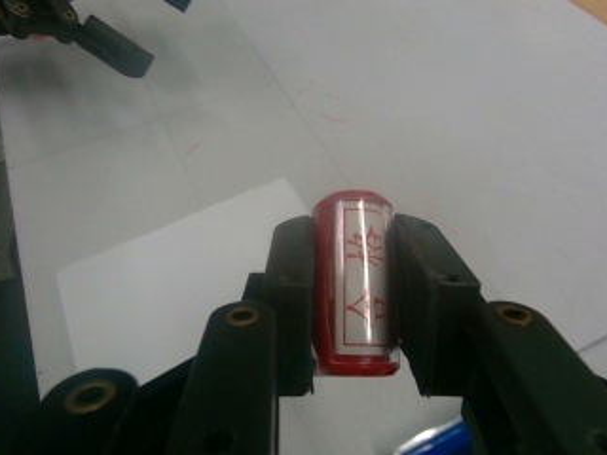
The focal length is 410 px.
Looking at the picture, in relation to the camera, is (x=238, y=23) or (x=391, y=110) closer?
(x=391, y=110)

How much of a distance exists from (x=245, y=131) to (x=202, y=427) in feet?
0.868

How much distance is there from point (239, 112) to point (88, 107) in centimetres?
11.3

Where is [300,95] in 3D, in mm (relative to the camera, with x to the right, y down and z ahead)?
(-2, -101, 315)

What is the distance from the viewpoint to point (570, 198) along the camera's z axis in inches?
10.29

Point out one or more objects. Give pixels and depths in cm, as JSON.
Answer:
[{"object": "red cylindrical stamp", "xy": [351, 285], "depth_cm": 8.8}]

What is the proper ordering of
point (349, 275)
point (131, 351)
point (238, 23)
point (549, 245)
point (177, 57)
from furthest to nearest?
point (238, 23)
point (177, 57)
point (549, 245)
point (131, 351)
point (349, 275)

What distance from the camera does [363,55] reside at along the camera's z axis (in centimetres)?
34.1

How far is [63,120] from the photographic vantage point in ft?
0.992

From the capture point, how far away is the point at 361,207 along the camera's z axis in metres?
0.094

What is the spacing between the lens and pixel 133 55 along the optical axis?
0.248 m

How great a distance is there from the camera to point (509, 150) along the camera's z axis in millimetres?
284

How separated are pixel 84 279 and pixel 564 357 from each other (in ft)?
0.779

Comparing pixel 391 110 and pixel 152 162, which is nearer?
pixel 152 162

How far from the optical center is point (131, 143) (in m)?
0.290

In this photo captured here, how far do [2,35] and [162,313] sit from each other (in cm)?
22.0

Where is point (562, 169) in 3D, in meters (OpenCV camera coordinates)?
(0.176, -0.039, 0.274)

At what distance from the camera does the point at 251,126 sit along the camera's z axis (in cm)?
29.8
